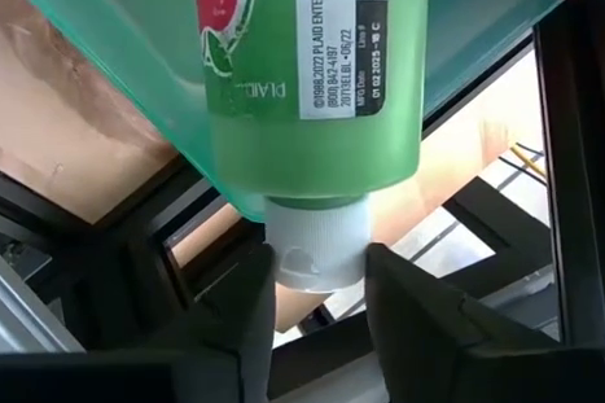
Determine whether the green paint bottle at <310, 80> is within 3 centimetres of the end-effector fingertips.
no

